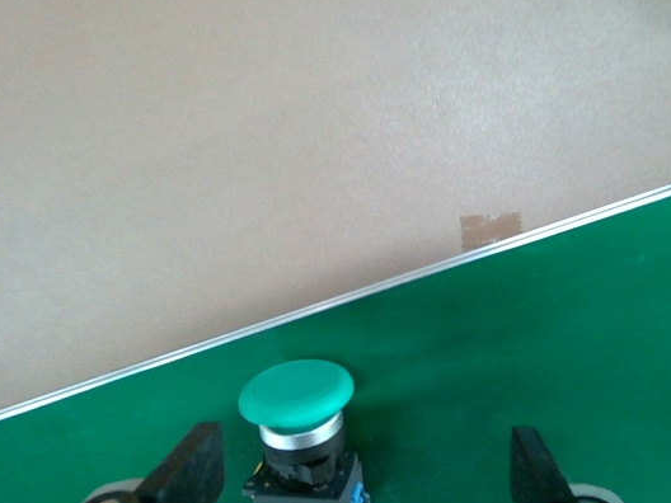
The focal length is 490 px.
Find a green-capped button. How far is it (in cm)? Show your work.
Location: (294, 396)
Endpoints: (241, 410), (353, 382)
Span in the image = √((353 − 241)² + (410 − 382)²) = 115 px
Actual span ≈ 3.9 cm
Depth = focal length × actual span ÷ span in the image = 490 × 3.9 ÷ 115 = 16.6 cm
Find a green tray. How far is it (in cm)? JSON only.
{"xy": [636, 328], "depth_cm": 17.0}
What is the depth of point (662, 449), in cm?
17.4
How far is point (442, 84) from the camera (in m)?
0.237
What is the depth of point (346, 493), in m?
0.168
